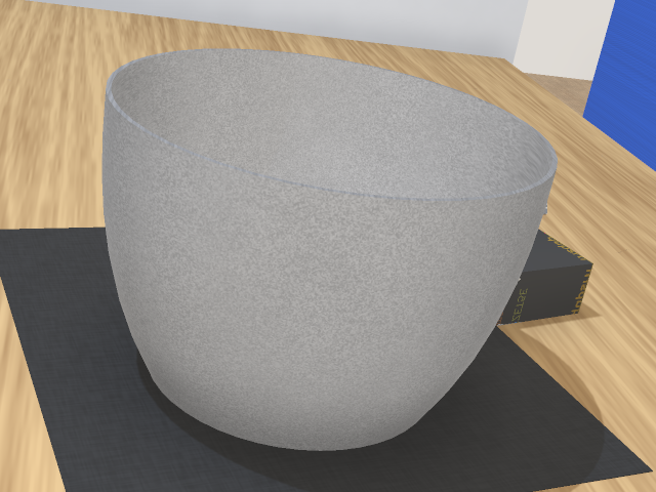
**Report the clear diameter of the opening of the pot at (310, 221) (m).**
0.18 metres

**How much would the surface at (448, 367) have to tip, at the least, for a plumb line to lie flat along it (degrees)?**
16 deg

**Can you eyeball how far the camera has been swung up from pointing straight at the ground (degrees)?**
66 deg

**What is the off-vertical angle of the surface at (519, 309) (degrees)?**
0 deg

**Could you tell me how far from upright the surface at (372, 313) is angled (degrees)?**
6 deg

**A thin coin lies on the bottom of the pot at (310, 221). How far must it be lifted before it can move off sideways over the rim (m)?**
0.12 metres

